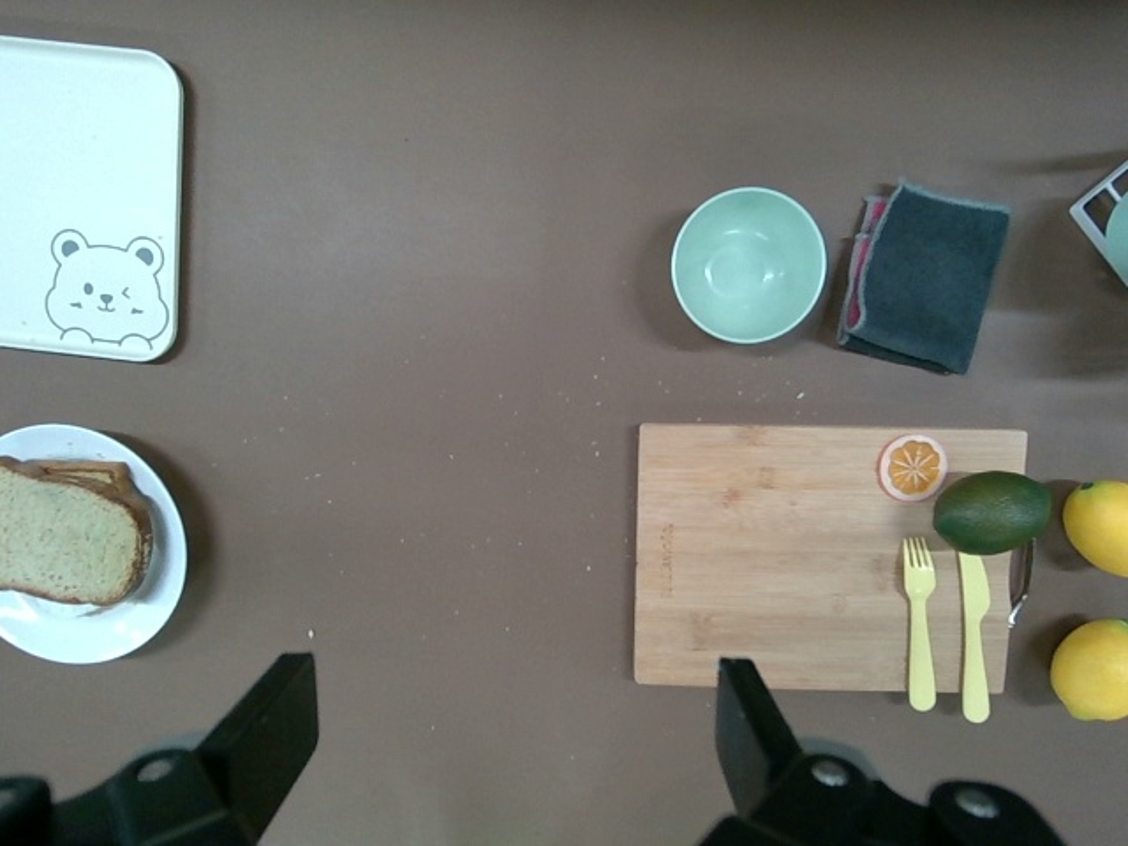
Tell me the coordinates of the bread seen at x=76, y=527 in the camera's frame of reference, where the axes are x right, y down, z forward, in millimeters.

[-426, 88, 585]

